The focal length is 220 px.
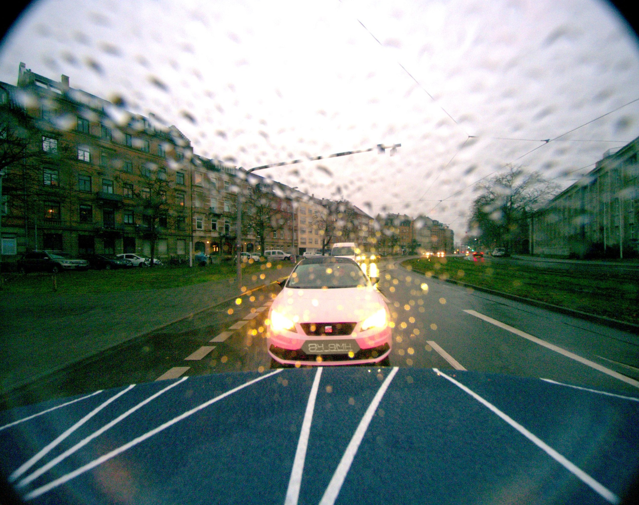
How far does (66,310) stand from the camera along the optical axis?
6387 mm

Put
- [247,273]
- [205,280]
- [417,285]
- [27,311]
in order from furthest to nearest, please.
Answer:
[247,273] → [205,280] → [417,285] → [27,311]

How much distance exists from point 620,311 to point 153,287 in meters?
15.9

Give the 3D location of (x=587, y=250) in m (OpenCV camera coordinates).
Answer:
(27.98, -0.44, 23.52)

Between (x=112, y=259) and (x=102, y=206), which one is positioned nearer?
(x=112, y=259)

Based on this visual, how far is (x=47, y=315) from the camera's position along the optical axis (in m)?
5.94

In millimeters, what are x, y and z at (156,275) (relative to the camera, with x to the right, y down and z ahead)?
(-11503, 1400, 15715)

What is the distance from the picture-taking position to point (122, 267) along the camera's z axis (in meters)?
18.6

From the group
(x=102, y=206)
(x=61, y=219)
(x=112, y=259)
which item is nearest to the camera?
(x=112, y=259)

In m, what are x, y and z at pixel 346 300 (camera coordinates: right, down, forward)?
(0.39, 0.71, 3.47)

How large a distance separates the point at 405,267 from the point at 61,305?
2158cm

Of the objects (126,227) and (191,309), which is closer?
(191,309)

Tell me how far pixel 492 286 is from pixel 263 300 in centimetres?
887

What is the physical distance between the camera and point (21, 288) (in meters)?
10.0

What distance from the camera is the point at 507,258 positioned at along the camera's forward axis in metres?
35.0

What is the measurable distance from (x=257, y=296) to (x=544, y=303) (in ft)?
30.6

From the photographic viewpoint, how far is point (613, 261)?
19550mm

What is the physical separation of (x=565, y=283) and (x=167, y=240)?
41.1 meters

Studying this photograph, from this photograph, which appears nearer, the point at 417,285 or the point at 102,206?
the point at 417,285

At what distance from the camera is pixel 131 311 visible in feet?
21.3

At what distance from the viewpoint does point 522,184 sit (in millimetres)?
39013

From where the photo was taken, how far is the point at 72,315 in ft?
19.6

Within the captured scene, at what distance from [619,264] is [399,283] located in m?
20.5
